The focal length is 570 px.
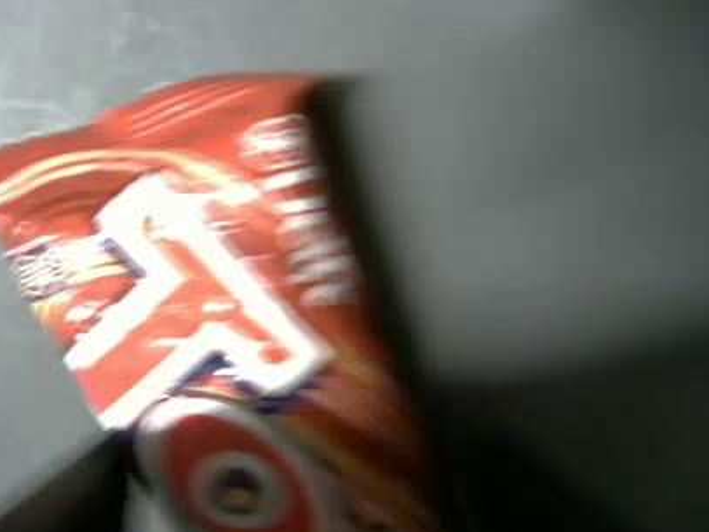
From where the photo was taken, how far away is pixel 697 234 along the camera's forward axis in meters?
0.09

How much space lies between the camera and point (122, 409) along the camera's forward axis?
78 millimetres

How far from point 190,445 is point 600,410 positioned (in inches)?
2.52

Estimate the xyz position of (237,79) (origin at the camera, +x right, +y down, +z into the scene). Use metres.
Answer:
(-0.016, -0.026, 0.077)

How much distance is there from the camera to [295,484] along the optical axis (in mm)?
79

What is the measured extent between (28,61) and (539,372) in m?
0.09

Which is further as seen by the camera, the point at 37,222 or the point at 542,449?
the point at 542,449

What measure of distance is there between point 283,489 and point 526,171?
0.187ft

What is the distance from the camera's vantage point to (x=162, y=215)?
2.81 inches

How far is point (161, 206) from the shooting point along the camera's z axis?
0.07 m

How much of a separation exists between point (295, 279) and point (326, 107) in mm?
26

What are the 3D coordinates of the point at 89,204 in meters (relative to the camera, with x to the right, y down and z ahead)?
(-0.036, -0.008, 0.073)

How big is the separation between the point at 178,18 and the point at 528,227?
0.06m

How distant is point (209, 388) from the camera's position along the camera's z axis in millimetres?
76

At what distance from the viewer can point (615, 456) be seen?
0.316 feet

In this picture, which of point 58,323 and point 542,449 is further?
point 542,449

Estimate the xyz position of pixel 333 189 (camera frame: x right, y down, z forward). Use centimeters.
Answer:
(-0.3, -1.1, 8.4)

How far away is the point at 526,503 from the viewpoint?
0.07m

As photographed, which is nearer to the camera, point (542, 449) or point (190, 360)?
point (190, 360)

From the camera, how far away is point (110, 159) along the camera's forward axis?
0.07m

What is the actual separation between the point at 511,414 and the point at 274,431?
0.04 m
